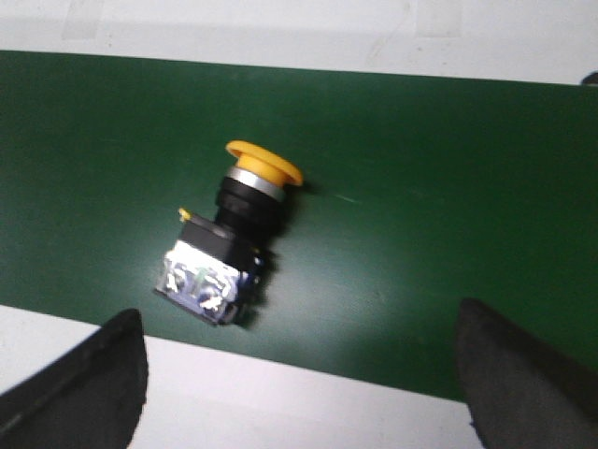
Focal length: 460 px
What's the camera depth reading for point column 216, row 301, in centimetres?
Close to 20.6 cm.
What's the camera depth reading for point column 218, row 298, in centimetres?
Close to 20.6 cm.
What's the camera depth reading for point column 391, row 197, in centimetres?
Close to 22.3 cm.
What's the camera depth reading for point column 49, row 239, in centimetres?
Close to 25.0 cm.
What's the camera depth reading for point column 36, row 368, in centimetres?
Close to 30.5 cm.
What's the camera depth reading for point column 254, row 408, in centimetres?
Close to 27.6 cm.
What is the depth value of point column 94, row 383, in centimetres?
It's 8.9 cm away.
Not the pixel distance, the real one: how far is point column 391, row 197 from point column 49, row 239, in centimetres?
My estimate is 18.3 cm.
